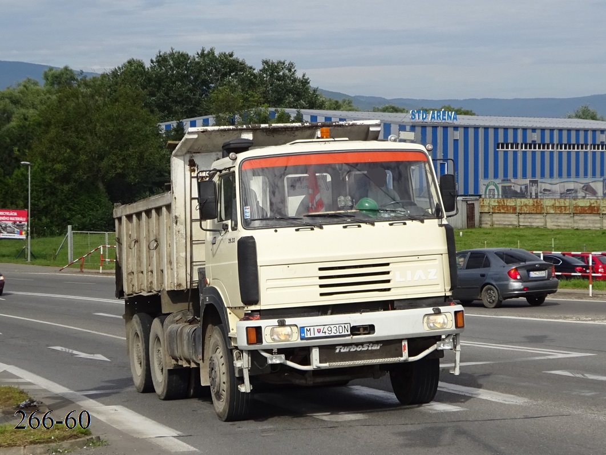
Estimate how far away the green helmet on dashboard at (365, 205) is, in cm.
838.3
